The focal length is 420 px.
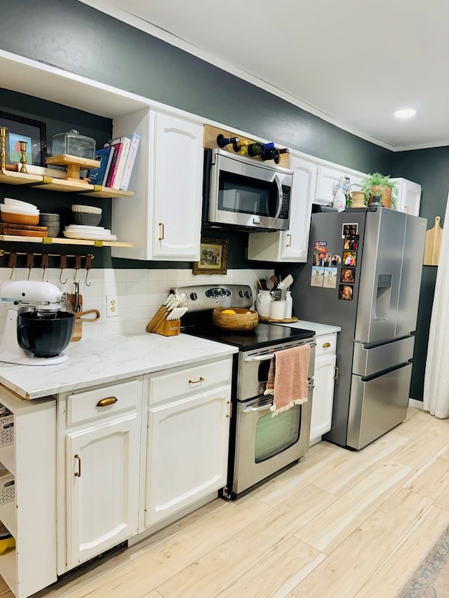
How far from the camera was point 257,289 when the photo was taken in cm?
333

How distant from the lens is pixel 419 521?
2330 mm

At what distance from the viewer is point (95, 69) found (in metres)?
2.09

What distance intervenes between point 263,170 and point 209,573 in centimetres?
220

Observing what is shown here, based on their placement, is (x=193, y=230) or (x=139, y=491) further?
(x=193, y=230)

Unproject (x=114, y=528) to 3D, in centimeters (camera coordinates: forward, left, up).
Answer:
(183, 48, -100)

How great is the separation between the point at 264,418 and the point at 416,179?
3.04 metres

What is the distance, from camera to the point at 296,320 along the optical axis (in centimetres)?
315

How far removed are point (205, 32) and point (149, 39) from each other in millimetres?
309

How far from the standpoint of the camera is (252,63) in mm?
2664

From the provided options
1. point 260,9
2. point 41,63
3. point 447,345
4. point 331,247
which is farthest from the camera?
point 447,345

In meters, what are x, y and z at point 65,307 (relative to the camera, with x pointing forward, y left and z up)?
(2.19, 0.82, -0.04)

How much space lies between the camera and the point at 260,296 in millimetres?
3141

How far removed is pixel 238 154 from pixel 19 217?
133 cm

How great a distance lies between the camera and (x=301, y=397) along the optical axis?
2629mm

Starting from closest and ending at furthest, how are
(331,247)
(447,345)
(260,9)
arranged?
1. (260,9)
2. (331,247)
3. (447,345)

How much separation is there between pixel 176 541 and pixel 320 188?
2.59m

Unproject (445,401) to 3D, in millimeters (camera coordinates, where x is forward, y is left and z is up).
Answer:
(3818, -1998, -928)

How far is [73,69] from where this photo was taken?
2.01 m

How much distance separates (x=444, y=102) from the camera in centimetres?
309

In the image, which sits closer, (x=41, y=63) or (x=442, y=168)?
(x=41, y=63)

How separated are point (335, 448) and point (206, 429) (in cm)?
140

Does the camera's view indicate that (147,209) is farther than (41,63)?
Yes
